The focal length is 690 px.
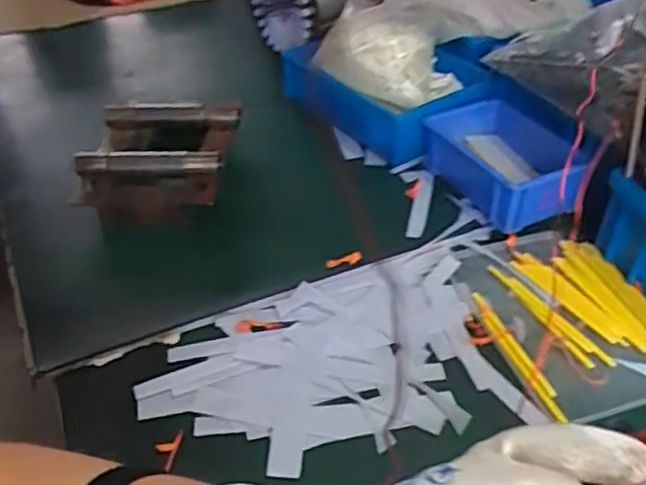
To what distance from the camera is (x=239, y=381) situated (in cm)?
50.0

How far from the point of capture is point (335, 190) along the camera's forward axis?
0.663m

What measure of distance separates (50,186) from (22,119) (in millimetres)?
182

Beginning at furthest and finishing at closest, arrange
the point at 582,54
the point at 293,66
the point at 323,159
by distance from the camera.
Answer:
the point at 293,66 > the point at 323,159 > the point at 582,54

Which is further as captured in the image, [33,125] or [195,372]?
[33,125]

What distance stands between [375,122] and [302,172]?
102mm

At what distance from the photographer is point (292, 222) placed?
0.638 metres

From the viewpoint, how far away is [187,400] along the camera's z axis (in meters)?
0.490

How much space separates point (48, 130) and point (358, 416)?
1.669 feet

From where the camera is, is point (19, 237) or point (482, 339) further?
point (19, 237)

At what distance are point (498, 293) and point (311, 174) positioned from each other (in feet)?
0.710

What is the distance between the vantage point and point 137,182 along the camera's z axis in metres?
0.637

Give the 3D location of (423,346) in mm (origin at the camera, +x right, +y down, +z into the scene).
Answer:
(77, 80, 526)

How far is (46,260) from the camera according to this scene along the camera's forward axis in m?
0.624

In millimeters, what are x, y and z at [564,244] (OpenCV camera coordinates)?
(215, 2, 611)

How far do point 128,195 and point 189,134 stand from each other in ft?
0.380

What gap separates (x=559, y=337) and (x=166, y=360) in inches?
11.88

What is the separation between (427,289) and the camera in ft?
1.875

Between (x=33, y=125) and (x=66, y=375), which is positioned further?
(x=33, y=125)

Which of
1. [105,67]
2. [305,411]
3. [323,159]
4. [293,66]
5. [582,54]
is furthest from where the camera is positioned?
[105,67]

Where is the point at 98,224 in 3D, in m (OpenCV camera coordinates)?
(-0.205, -0.016, 0.628)

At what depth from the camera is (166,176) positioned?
63.7 cm

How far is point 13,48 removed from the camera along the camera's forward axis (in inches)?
39.15
